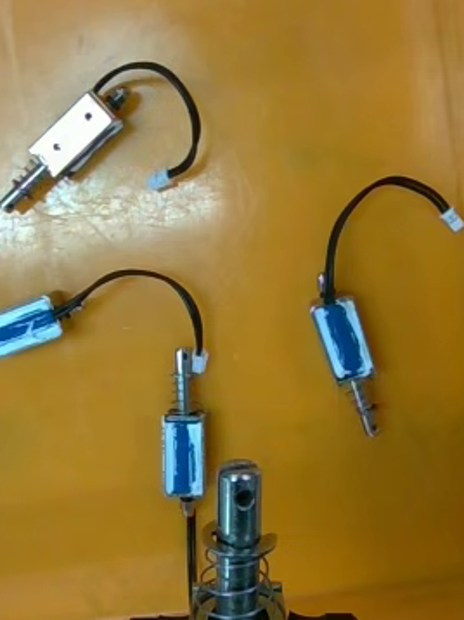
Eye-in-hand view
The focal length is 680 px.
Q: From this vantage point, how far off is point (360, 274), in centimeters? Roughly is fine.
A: roughly 25 cm
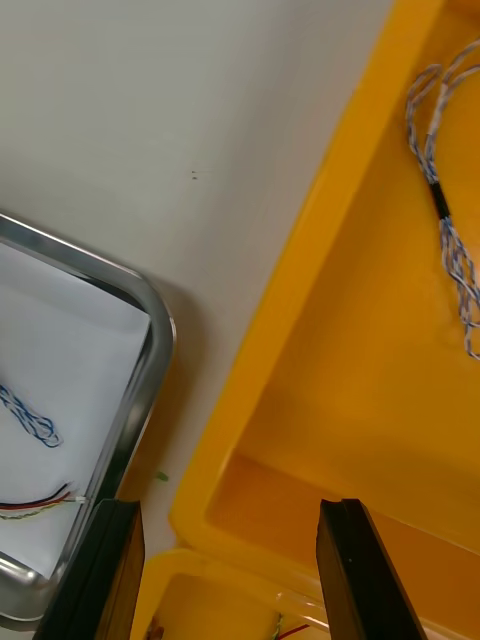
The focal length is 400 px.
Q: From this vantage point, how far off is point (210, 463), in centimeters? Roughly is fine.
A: roughly 18 cm
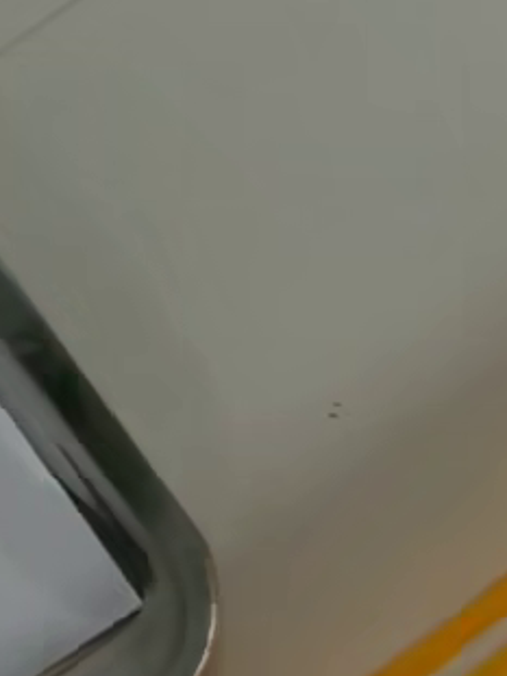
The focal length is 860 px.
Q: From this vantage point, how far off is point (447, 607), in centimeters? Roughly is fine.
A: roughly 27 cm
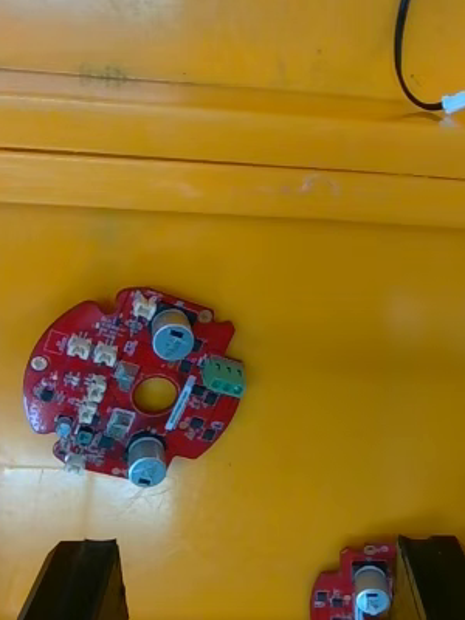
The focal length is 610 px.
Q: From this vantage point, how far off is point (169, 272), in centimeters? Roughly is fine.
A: roughly 25 cm
